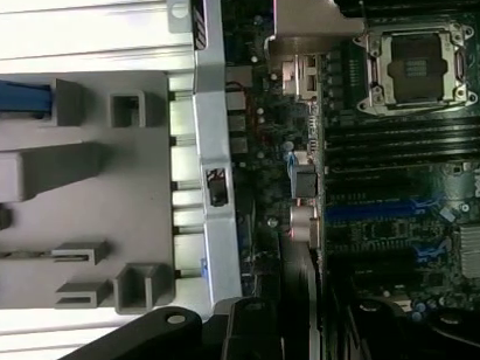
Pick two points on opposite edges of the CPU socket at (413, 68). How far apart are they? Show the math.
Actual size ≈ 8.2 cm
Endpoints: (367, 71), (464, 66)
Apparent size = √((464 - 367)² + (71 - 66)²) = 97 px
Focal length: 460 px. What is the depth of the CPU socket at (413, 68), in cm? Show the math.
Distance = focal length × actual size / apparent size = 460 × 8.2 / 97 = 38.9 cm
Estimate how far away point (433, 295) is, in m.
0.395
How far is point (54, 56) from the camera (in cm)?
40.2
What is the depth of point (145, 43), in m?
0.401
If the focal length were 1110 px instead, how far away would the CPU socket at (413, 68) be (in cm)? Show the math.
Distance = focal length × actual size / apparent size = 1110 × 8.2 / 97 = 93.8 cm
